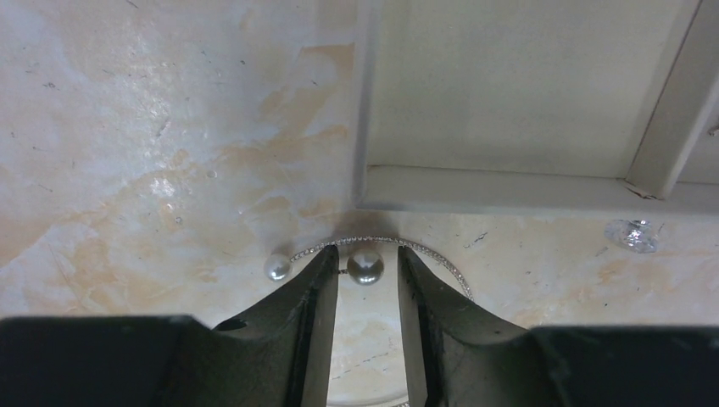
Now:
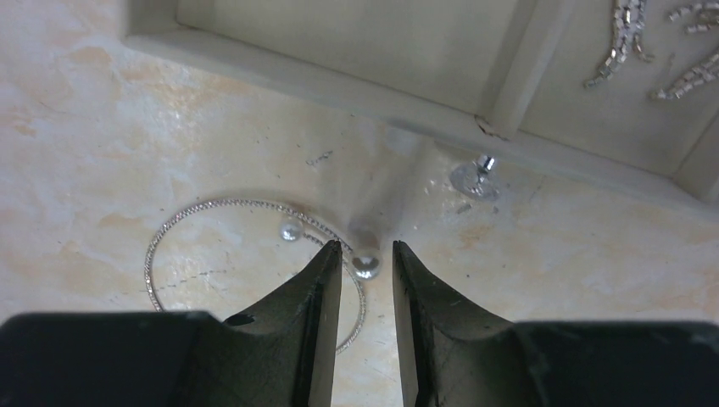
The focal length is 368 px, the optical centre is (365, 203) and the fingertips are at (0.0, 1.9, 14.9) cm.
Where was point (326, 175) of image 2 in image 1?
[481, 253]
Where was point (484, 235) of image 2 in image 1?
[620, 268]
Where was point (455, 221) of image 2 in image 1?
[594, 263]
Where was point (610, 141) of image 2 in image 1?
out of view
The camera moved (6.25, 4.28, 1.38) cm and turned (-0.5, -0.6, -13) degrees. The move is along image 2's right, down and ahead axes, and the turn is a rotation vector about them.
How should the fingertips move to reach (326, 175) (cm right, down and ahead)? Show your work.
In image 1: (481, 253)
Lens distortion: small
Corrected for the turn = (481, 253) rotated by (0.5, 0.6, 13) degrees = (471, 275)
Shift in x = 471 − 326 = 145 px
Pixels from centre = 471 − 365 = 106 px
Depth = (focal length × move right − pixels from centre × move ahead) / shift = (368 × 6.25 − 106 × 1.38) / 145 = (2300 − 146.28) / 145 = 2153.72 / 145 = 14.9 cm
Right of the camera = (x − centre x) × depth / focal length = (326 − 365) × 14.9 / 368 = -1.6 cm
Down from the camera = (y − centre y) × depth / focal length = (175 − 203) × 14.9 / 368 = -1.1 cm
Offset = (right, down, depth) − fingertips = (-1.6, -1.1, 14.9) − (0.0, 1.9, 14.9) = (-1.6, -3.0, 0.0) cm
Is that point where the fingertips would close? no
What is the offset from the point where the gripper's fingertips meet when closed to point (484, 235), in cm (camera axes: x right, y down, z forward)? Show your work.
In image 1: (620, 268)
Lens distortion: small
Corrected for the turn = (620, 268) rotated by (0.5, 0.6, 13) degrees = (604, 322)
Shift in x = 604 − 484 = 120 px
Pixels from centre = 604 − 365 = 239 px
Depth = (focal length × move right − pixels from centre × move ahead) / shift = (368 × 6.25 − 239 × 1.38) / 120 = (2300 − 329.82) / 120 = 1970.18 / 120 = 16.4 cm
Right of the camera = (x − centre x) × depth / focal length = (484 − 365) × 16.4 / 368 = 5.3 cm
Down from the camera = (y − centre y) × depth / focal length = (235 − 203) × 16.4 / 368 = 1.4 cm
Offset = (right, down, depth) − fingertips = (5.3, 1.4, 16.4) − (0.0, 1.9, 14.9) = (5.3, -0.5, 1.5) cm
Is that point where the fingertips would close? no
